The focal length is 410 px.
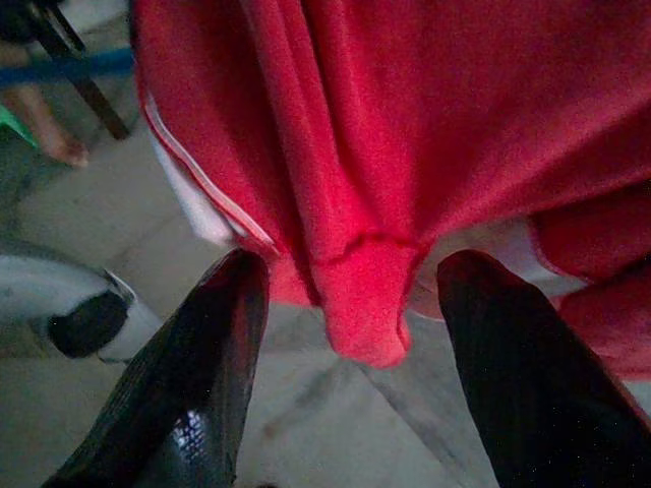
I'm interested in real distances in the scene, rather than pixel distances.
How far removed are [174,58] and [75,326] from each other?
415mm

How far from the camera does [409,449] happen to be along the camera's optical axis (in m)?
0.69

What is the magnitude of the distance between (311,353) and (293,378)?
5.5cm

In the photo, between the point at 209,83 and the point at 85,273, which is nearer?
the point at 209,83

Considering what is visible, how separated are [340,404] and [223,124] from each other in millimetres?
718

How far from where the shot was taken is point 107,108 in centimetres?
89.8

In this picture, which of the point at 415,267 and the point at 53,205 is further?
the point at 53,205

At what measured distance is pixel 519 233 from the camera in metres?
0.10

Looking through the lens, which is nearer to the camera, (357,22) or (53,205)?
(357,22)

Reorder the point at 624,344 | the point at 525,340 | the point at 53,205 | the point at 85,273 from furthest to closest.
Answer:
the point at 53,205 → the point at 85,273 → the point at 624,344 → the point at 525,340

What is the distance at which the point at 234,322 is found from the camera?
0.229 feet

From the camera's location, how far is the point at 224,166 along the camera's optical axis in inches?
3.24

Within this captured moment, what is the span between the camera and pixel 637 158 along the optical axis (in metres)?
0.07

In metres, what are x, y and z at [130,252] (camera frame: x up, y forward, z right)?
(-0.028, 0.862, -0.413)

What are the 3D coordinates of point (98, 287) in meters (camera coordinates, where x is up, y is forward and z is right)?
(-0.048, 0.408, -0.228)

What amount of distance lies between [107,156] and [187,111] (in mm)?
984

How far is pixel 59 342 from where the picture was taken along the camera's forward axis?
1.324 ft

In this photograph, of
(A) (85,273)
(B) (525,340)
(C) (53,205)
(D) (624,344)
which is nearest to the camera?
(B) (525,340)

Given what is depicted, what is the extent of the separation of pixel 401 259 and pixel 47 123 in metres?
1.04

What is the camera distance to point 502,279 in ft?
0.25

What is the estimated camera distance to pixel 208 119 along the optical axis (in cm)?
7.7

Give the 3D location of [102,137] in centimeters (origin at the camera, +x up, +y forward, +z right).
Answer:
(23.4, 93.8, -51.5)

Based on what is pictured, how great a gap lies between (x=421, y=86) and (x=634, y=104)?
33 mm
